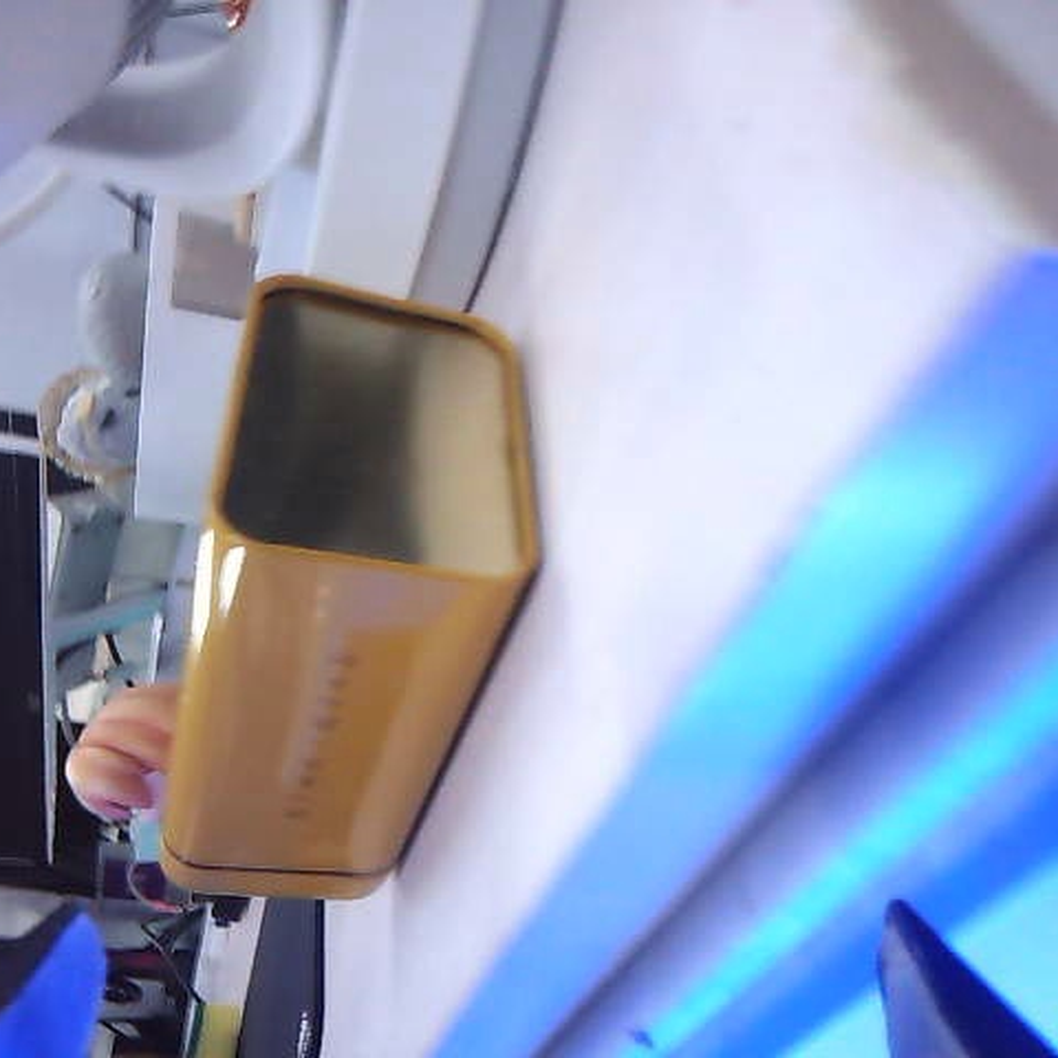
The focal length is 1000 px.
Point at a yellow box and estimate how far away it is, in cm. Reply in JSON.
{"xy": [371, 552], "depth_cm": 17.8}
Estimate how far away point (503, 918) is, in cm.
18.0
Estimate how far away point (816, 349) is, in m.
0.108
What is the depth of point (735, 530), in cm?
11.9
